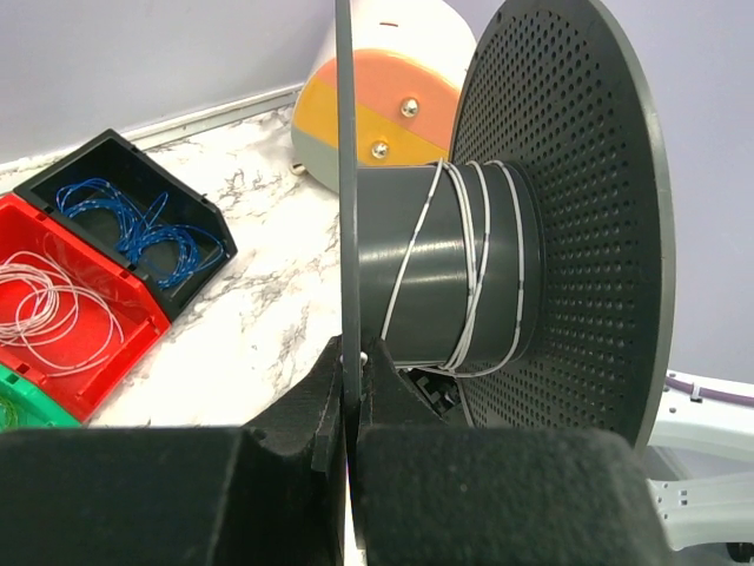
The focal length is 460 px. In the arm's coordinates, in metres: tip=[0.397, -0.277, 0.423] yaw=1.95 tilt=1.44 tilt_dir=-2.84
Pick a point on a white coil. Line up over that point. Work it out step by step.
White coil: at (47, 313)
Spot straight below the gripper: (180, 493)
Offset right in the picture ~ -0.161 m
Offset up in the picture ~ 0.153 m
Picture right, in the arm's axes = (cos(yaw), sin(yaw)) = (cos(1.95), sin(1.95)) = (-0.370, 0.929)
Picture up, in the arm's axes = (-sin(yaw), cos(yaw)) = (-0.929, -0.370)
Move = offset right * picture right + offset up * picture up = -0.161 * (-0.370, 0.929) + 0.153 * (-0.929, -0.370) = (-0.083, -0.206) m
Goal = tip + move = (0.397, -0.277) + (-0.083, -0.206) = (0.314, -0.483) m
Length of the move = sqrt((-0.083)**2 + (-0.206)**2) = 0.222 m
Lined up before the move (within 0.02 m)? 0.222 >= 0.02, so no
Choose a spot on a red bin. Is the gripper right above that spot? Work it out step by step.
Red bin: at (112, 372)
Spot straight below the gripper: (180, 493)
Offset right in the picture ~ -0.088 m
Offset up in the picture ~ 0.095 m
Picture right, in the arm's axes = (cos(yaw), sin(yaw)) = (cos(1.95), sin(1.95)) = (-0.370, 0.929)
Picture up, in the arm's axes = (-sin(yaw), cos(yaw)) = (-0.929, -0.370)
Move = offset right * picture right + offset up * picture up = -0.088 * (-0.370, 0.929) + 0.095 * (-0.929, -0.370) = (-0.056, -0.117) m
Goal = tip + move = (0.397, -0.277) + (-0.056, -0.117) = (0.341, -0.394) m
Length of the move = sqrt((-0.056)**2 + (-0.117)**2) = 0.130 m
Lined up (within 0.02 m)? 0.130 >= 0.02, so no
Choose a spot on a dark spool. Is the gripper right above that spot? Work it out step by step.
Dark spool: at (566, 212)
Spot straight below the gripper: (180, 493)
Offset right in the picture ~ 0.043 m
Offset up in the picture ~ 0.032 m
Picture right, in the arm's axes = (cos(yaw), sin(yaw)) = (cos(1.95), sin(1.95)) = (-0.370, 0.929)
Picture up, in the arm's axes = (-sin(yaw), cos(yaw)) = (-0.929, -0.370)
Move = offset right * picture right + offset up * picture up = 0.043 * (-0.370, 0.929) + 0.032 * (-0.929, -0.370) = (-0.046, 0.028) m
Goal = tip + move = (0.397, -0.277) + (-0.046, 0.028) = (0.351, -0.249) m
Length of the move = sqrt((-0.046)**2 + 0.028**2) = 0.054 m
Lined up (within 0.02 m)? 0.054 >= 0.02, so no
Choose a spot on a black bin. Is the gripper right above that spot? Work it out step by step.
Black bin: at (200, 277)
Spot straight below the gripper: (180, 493)
Offset right in the picture ~ -0.031 m, ignoring height (the point only appears right of the landing spot because of the viewpoint)
Offset up in the picture ~ 0.215 m
Picture right, in the arm's axes = (cos(yaw), sin(yaw)) = (cos(1.95), sin(1.95)) = (-0.370, 0.929)
Picture up, in the arm's axes = (-sin(yaw), cos(yaw)) = (-0.929, -0.370)
Move = offset right * picture right + offset up * picture up = -0.031 * (-0.370, 0.929) + 0.215 * (-0.929, -0.370) = (-0.188, -0.108) m
Goal = tip + move = (0.397, -0.277) + (-0.188, -0.108) = (0.209, -0.385) m
Length of the move = sqrt((-0.188)**2 + (-0.108)**2) = 0.217 m
Lined up (within 0.02 m)? 0.217 >= 0.02, so no
